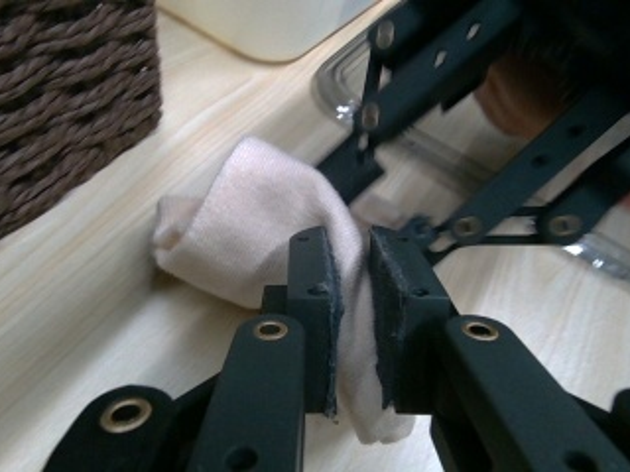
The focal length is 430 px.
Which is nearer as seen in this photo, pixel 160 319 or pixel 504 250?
pixel 160 319

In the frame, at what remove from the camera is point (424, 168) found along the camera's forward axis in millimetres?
199

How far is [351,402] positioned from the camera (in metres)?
0.09

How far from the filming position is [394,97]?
0.397 ft

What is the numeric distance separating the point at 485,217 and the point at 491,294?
6.5cm

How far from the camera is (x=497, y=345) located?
6.2cm

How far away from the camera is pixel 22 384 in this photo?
114 mm

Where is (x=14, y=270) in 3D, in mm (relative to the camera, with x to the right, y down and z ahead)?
(-93, 11, 131)

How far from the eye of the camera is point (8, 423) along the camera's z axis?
0.357ft

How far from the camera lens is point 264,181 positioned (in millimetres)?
98

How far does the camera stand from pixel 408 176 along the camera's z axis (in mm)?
194

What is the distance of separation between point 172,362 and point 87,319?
0.03 meters

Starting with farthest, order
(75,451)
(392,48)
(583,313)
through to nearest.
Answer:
(583,313)
(392,48)
(75,451)

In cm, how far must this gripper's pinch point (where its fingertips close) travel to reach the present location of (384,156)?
9.8

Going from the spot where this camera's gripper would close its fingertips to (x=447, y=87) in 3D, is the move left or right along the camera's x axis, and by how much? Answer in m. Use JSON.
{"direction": "right", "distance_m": 0.029}

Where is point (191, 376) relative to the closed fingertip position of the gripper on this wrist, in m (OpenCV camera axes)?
(-0.045, 0.034, 0.012)

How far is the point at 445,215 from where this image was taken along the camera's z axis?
0.18m

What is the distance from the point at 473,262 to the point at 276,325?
0.13 metres

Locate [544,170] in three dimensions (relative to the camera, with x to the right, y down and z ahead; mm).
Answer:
(57, -17, 107)

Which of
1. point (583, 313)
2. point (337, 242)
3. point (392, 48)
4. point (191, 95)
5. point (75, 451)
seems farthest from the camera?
point (191, 95)

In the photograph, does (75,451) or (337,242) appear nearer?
(75,451)

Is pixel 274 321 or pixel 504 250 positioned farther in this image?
pixel 504 250

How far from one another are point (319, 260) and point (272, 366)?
0.03 m

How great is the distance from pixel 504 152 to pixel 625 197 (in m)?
0.12

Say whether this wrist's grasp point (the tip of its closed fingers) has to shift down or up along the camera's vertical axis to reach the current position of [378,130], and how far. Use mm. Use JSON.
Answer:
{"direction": "up", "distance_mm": 38}

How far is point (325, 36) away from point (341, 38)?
15mm

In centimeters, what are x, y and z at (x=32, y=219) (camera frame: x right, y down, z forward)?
(-9.4, -0.6, 14.0)
